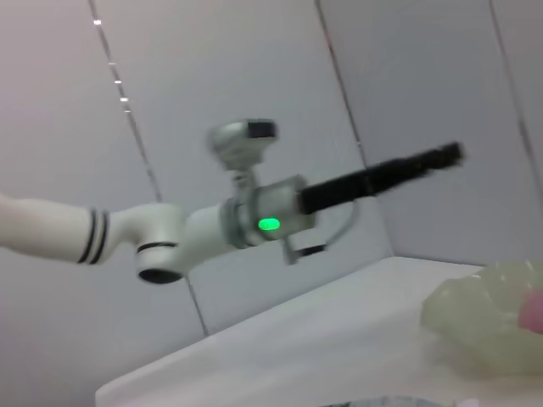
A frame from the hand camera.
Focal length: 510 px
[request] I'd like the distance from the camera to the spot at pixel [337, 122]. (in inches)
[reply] The depth is 39.6 inches.
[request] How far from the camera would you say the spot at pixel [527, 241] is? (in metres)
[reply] I'd say 0.706 metres.
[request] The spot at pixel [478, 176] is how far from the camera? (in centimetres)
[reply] The spot at pixel [478, 176] sits about 74.8 centimetres away.
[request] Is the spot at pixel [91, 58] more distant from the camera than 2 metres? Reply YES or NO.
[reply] NO
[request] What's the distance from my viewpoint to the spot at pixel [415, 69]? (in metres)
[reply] Estimated at 0.794 metres.
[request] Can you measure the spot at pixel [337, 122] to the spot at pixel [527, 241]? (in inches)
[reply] My estimate is 16.9 inches.
